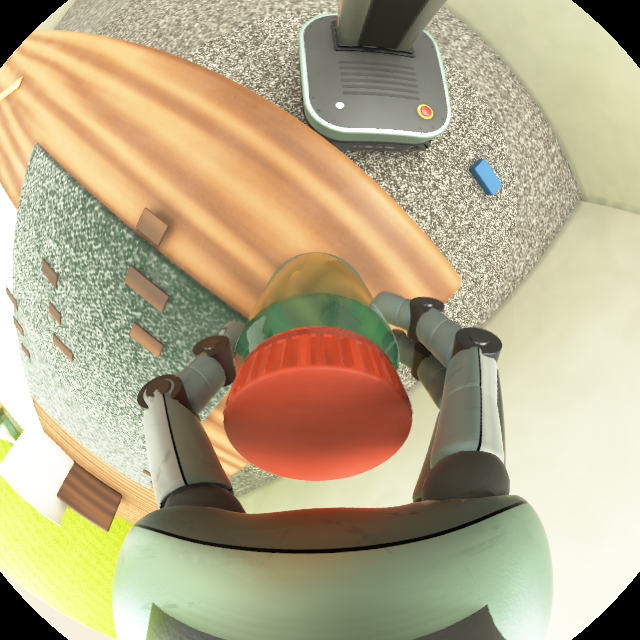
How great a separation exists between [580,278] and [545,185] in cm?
48.9

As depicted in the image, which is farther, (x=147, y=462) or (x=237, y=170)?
(x=147, y=462)

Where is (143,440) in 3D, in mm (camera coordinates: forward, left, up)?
(284, 279, -190)

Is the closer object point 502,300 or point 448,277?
point 448,277

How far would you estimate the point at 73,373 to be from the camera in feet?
0.745

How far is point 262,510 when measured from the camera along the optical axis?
144.0 centimetres

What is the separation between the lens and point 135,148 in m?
0.129

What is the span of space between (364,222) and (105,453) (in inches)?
25.05

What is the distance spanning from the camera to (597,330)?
479 millimetres

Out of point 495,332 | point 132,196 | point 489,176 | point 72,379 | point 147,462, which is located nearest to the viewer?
point 132,196

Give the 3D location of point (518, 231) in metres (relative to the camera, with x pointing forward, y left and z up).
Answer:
(0.826, -0.923, 0.411)

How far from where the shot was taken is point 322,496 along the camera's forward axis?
3.776 feet

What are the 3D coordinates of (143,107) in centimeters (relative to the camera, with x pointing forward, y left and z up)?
(11.2, 14.9, 18.0)

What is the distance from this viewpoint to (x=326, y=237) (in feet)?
0.572

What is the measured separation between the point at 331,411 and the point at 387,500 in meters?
1.131

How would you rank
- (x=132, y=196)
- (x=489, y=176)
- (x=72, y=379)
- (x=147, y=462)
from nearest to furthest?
(x=132, y=196) < (x=72, y=379) < (x=147, y=462) < (x=489, y=176)

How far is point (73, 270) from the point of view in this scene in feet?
0.536

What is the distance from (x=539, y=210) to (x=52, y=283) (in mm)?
1591

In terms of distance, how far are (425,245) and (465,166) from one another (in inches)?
36.04

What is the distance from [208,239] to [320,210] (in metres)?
0.089

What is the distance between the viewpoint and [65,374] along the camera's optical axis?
22.9 cm

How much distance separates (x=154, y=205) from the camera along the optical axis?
155 millimetres

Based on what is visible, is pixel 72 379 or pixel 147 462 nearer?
pixel 72 379
